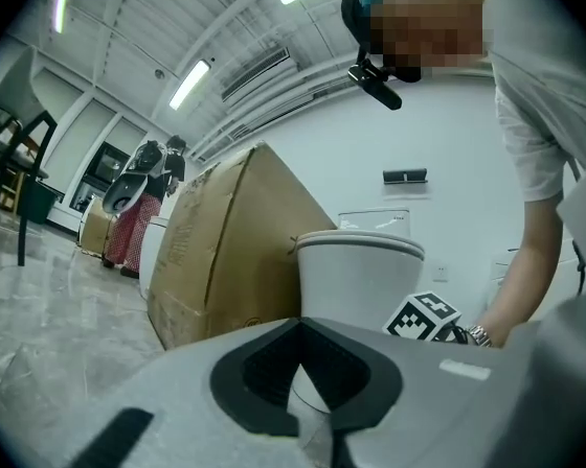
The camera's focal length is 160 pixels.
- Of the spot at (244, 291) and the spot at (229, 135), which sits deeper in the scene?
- The spot at (229, 135).
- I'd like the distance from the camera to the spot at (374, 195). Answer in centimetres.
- 103.3 cm.
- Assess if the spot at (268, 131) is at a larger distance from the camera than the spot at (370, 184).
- Yes.
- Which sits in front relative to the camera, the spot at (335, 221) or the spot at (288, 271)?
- The spot at (288, 271).
